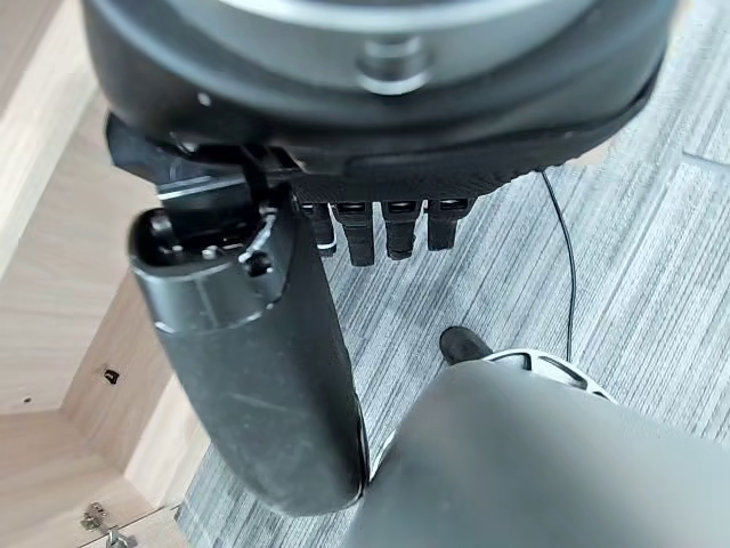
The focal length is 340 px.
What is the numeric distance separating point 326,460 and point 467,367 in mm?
62

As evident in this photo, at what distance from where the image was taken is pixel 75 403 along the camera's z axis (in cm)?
68.7

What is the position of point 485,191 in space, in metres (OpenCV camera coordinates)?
(0.028, -0.022, 0.081)

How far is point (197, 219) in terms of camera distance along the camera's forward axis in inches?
2.41

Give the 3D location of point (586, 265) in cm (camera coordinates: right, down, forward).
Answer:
(34.6, -3.2, 54.0)

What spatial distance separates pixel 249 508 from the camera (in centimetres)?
62.6

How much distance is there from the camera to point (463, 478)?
7.9 cm

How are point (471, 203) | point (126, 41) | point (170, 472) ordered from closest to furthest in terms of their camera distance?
point (126, 41), point (471, 203), point (170, 472)

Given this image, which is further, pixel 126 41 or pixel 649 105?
pixel 649 105

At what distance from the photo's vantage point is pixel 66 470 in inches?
22.72

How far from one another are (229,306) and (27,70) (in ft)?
1.316

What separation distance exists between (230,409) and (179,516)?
77.8 centimetres

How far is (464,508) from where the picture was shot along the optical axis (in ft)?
0.237

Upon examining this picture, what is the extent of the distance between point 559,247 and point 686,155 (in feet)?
0.733

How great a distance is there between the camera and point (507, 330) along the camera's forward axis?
55.5 centimetres

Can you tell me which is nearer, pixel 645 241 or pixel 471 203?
pixel 471 203

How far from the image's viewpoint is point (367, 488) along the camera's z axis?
0.093 meters

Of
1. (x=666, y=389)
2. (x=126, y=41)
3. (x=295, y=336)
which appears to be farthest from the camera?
(x=666, y=389)

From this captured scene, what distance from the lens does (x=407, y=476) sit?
0.289ft

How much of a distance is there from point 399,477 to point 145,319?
0.723 m

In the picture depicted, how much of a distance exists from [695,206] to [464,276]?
34.4cm

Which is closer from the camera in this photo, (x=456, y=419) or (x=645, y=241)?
(x=456, y=419)

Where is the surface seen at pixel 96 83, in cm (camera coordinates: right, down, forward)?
(-22.3, -16.8, 28.6)
